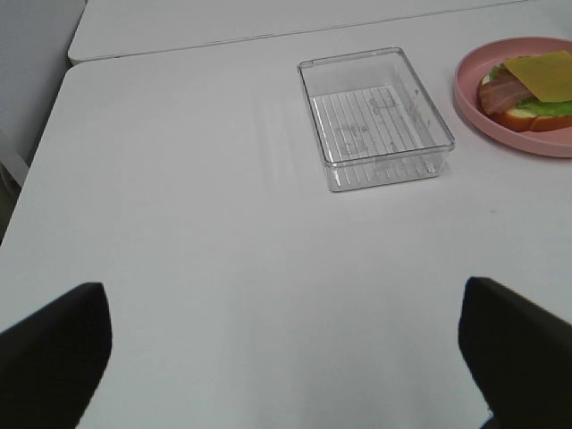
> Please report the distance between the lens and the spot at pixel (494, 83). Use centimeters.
~53.2 cm.
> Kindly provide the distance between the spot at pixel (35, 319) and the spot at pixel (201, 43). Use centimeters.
~66.5 cm.
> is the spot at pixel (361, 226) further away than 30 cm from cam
Yes.
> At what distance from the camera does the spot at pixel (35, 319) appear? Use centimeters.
~9.5 cm.
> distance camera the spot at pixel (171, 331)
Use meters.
~0.383 m.
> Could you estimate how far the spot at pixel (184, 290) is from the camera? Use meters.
~0.408 m.
